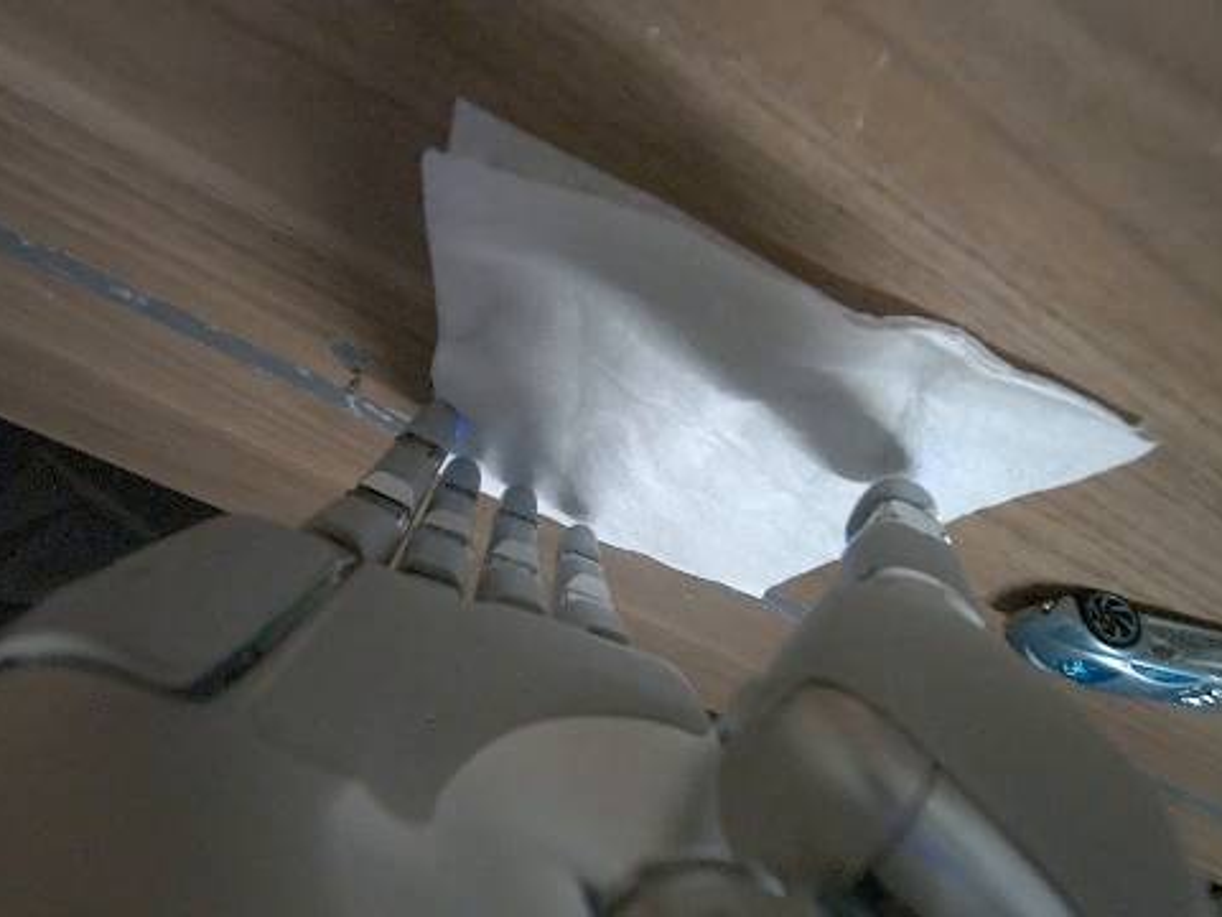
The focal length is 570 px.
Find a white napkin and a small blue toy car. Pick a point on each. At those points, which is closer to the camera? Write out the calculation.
White napkin: at (686, 357), depth ≈ 11.9 cm
Small blue toy car: at (1157, 645), depth ≈ 15.9 cm
Compare the depths: 11.9 < 15.9
Closer: white napkin
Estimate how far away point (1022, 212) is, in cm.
8.5
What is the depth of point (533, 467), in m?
0.175
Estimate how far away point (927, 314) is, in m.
0.104
